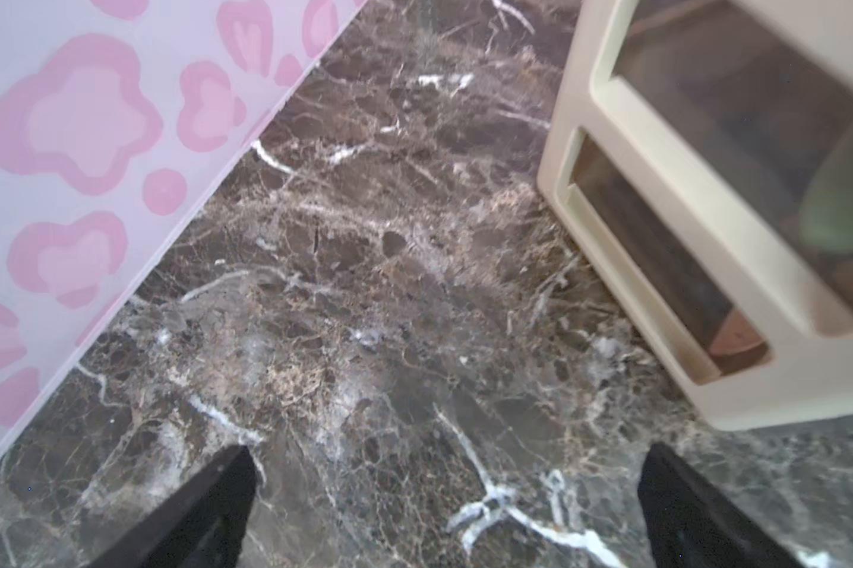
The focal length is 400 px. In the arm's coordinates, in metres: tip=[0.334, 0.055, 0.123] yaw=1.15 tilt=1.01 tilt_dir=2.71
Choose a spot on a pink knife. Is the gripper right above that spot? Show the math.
Pink knife: pixel (740, 341)
Going straight down, the gripper lands at: (441, 480)
Gap right in the image: about 0.123 m
Gap up in the image: about 0.045 m
Image right, in the arm's axes = (cos(yaw), sin(yaw)) = (cos(1.15), sin(1.15)) = (0.408, 0.913)
Image up, in the arm's axes = (-sin(yaw), cos(yaw)) = (-0.913, 0.408)
Move = gap right * image right + gap up * image up = 0.123 * (0.408, 0.913) + 0.045 * (-0.913, 0.408) = (0.009, 0.131) m
Target = tip + move = (0.334, 0.055) + (0.009, 0.131) = (0.343, 0.186) m
Length of the move = sqrt(0.009^2 + 0.131^2) = 0.131 m
Lined up (within 0.02 m)? 0.131 >= 0.02, so no
